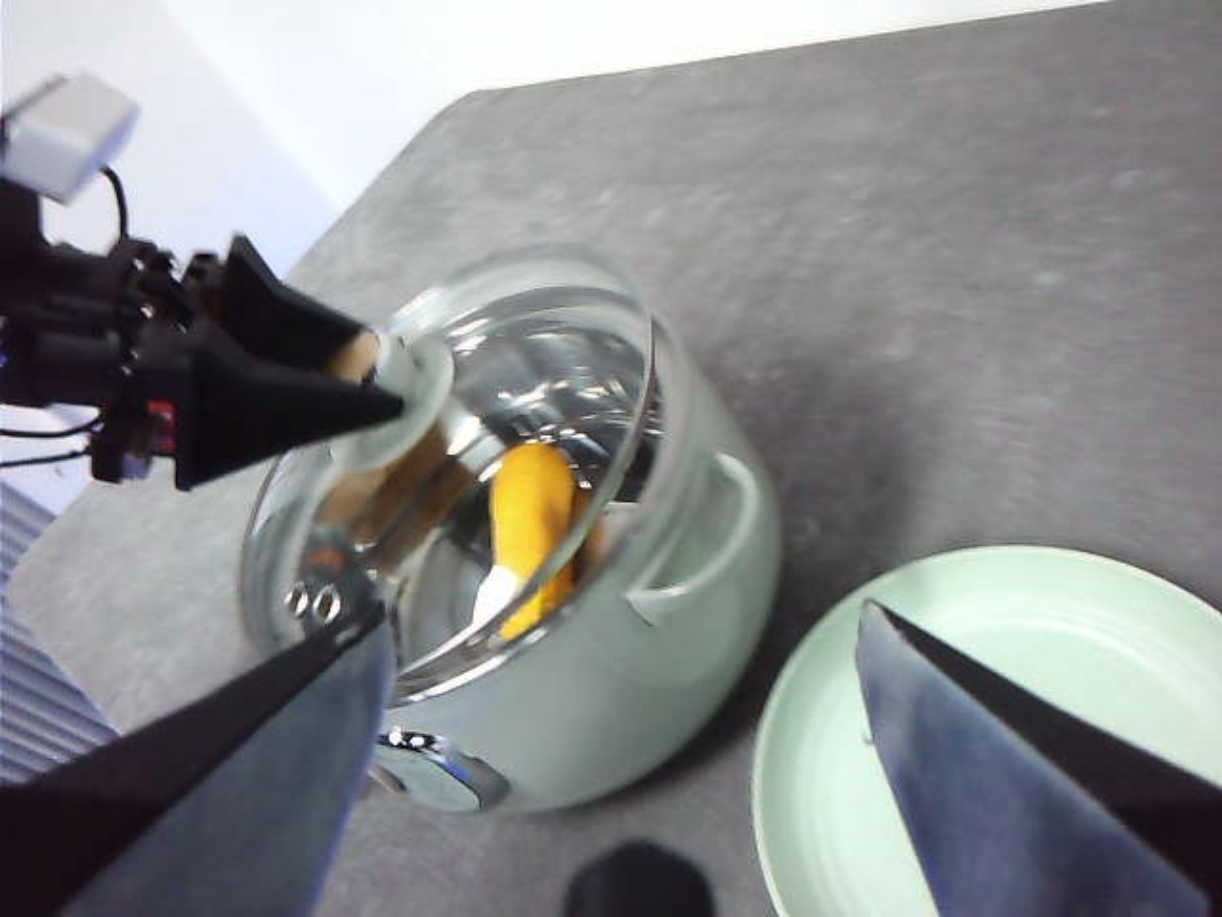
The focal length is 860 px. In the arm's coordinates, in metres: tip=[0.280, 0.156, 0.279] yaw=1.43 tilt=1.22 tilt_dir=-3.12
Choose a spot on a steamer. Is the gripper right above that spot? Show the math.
Steamer: pixel (669, 633)
Where the gripper would land: below the image
Offset right in the image ≈ -0.053 m
Offset up in the image ≈ 0.126 m
Image right, in the arm's axes = (cos(yaw), sin(yaw)) = (cos(1.43), sin(1.43)) = (0.140, 0.990)
Image up, in the arm's axes = (-sin(yaw), cos(yaw)) = (-0.990, 0.140)
Move = offset right × image right + offset up × image up = -0.053 × (0.140, 0.990) + 0.126 × (-0.990, 0.140) = (-0.132, -0.035) m
New position = tip + move = (0.280, 0.156) + (-0.132, -0.035) = (0.148, 0.121) m
Distance to move = √((-0.132)² + (-0.035)²) = 0.137 m
Lined up (within 0.02 m)? 0.137 ≥ 0.02, so no
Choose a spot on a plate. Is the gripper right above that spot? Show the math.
Plate: pixel (1070, 635)
Where the gripper would land: below the image
Offset right in the image ≈ 0.098 m
Offset up in the image ≈ 0.130 m
Image right, in the arm's axes = (cos(yaw), sin(yaw)) = (cos(1.43), sin(1.43)) = (0.140, 0.990)
Image up, in the arm's axes = (-sin(yaw), cos(yaw)) = (-0.990, 0.140)
Move = offset right × image right + offset up × image up = 0.098 × (0.140, 0.990) + 0.130 × (-0.990, 0.140) = (-0.115, 0.115) m
New position = tip + move = (0.280, 0.156) + (-0.115, 0.115) = (0.165, 0.271) m
Distance to move = √((-0.115)² + 0.115²) = 0.163 m
Lined up (within 0.02 m)? 0.163 ≥ 0.02, so no
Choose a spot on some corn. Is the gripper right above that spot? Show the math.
Corn: pixel (531, 518)
Where the gripper would land: below the image
Offset right in the image ≈ -0.128 m
Offset up in the image ≈ 0.219 m
Image right, in the arm's axes = (cos(yaw), sin(yaw)) = (cos(1.43), sin(1.43)) = (0.140, 0.990)
Image up, in the arm's axes = (-sin(yaw), cos(yaw)) = (-0.990, 0.140)
Move = offset right × image right + offset up × image up = -0.128 × (0.140, 0.990) + 0.219 × (-0.990, 0.140) = (-0.235, -0.096) m
New position = tip + move = (0.280, 0.156) + (-0.235, -0.096) = (0.045, 0.060) m
Distance to move = √((-0.235)² + (-0.096)²) = 0.254 m
Lined up (within 0.02 m)? 0.254 ≥ 0.02, so no
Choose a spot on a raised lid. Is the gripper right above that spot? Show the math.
Raised lid: pixel (575, 365)
Where the gripper would land: below the image
Offset right in the image ≈ -0.097 m
Offset up in the image ≈ 0.305 m
Image right, in the arm's axes = (cos(yaw), sin(yaw)) = (cos(1.43), sin(1.43)) = (0.140, 0.990)
Image up, in the arm's axes = (-sin(yaw), cos(yaw)) = (-0.990, 0.140)
Move = offset right × image right + offset up × image up = -0.097 × (0.140, 0.990) + 0.305 × (-0.990, 0.140) = (-0.316, -0.053) m
New position = tip + move = (0.280, 0.156) + (-0.316, -0.053) = (-0.036, 0.103) m
Distance to move = √((-0.316)² + (-0.053)²) = 0.320 m
Lined up (within 0.02 m)? 0.320 ≥ 0.02, so no
